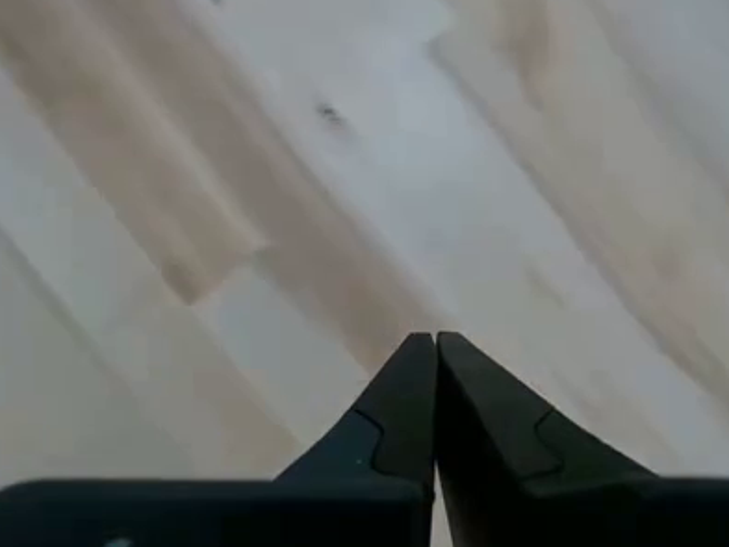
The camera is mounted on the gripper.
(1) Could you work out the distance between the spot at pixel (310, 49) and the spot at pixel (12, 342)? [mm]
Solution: Somewhere around 185 millimeters.
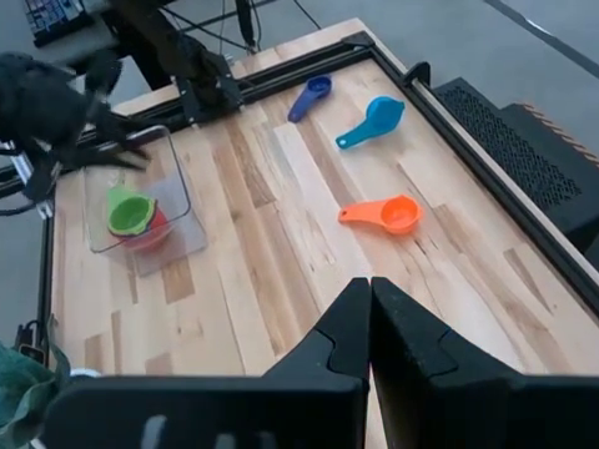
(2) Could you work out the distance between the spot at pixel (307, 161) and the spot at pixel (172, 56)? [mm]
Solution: Somewhere around 311 millimeters.
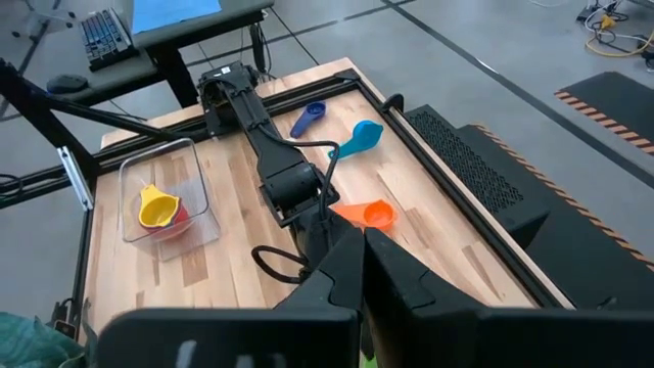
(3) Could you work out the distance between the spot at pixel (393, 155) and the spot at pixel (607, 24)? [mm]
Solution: Somewhere around 2881 millimeters.
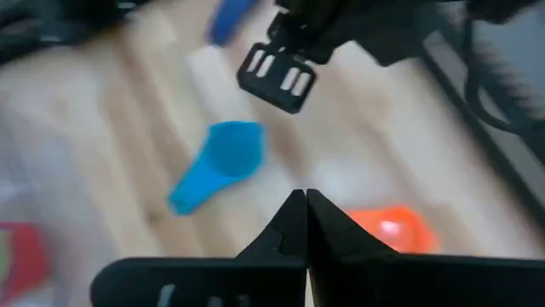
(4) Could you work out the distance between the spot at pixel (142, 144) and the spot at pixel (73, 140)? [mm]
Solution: Somewhere around 92 millimeters.
